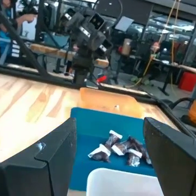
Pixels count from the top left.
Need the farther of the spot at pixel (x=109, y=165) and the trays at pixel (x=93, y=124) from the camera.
the trays at pixel (x=93, y=124)
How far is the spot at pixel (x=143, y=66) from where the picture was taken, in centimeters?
372.0cm
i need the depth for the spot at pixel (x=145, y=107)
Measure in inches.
28.9in
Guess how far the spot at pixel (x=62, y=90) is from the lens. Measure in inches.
27.9in
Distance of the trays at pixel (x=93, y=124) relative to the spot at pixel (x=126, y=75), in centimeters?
347.5cm
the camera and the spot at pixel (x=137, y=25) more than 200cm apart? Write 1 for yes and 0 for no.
1
